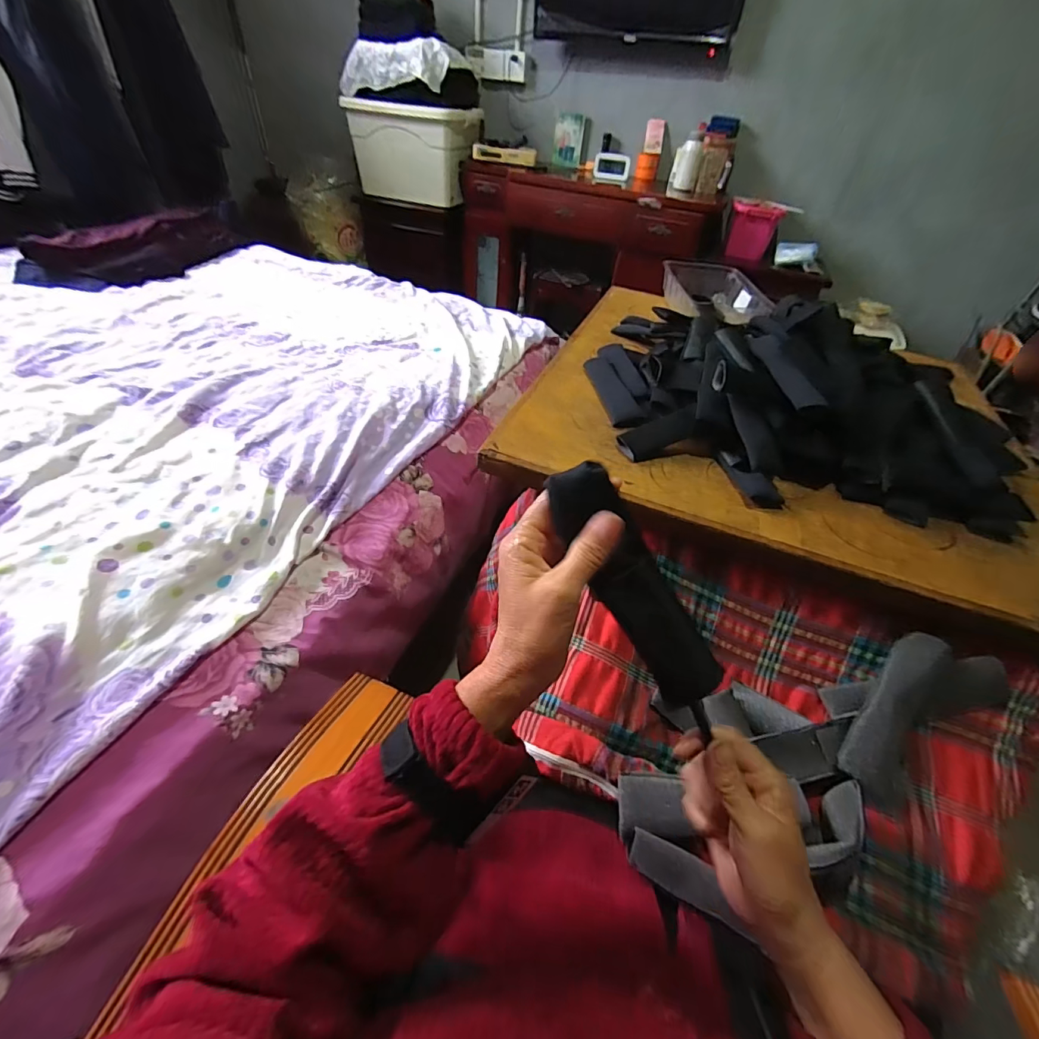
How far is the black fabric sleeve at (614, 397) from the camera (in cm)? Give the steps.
Edge pixels: (590, 358), (634, 426)
Actual size ≈ 12.5 cm
Size in pixels = √((634 - 590)² + (426 - 358)²) = 81 px
Focal length ≈ 450 px
Depth = focal length · actual size / size in pixels = 450 · 12.5 / 81 = 69.4 cm
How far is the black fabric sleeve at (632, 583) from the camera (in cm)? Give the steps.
Edge pixels: (563, 472), (699, 701)
Actual size ≈ 17.0 cm
Size in pixels = √((699 - 563)² + (701 - 472)²) = 266 px
Depth = focal length · actual size / size in pixels = 450 · 17.0 / 266 = 28.8 cm
